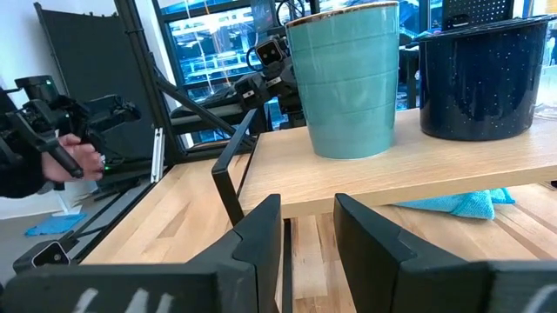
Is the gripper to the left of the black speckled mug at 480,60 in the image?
yes

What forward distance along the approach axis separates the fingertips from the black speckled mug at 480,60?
That'd be 12.7 centimeters.

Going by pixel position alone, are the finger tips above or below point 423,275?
The finger tips appear above point 423,275 in the camera image.

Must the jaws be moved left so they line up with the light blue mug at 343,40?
no

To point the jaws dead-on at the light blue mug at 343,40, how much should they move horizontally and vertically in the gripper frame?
Go 3.2 centimeters right and 6.3 centimeters up.

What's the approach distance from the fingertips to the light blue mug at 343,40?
Estimated 12.5 centimeters.

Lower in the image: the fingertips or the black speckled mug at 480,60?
In the image, the fingertips appear lower than the black speckled mug at 480,60.

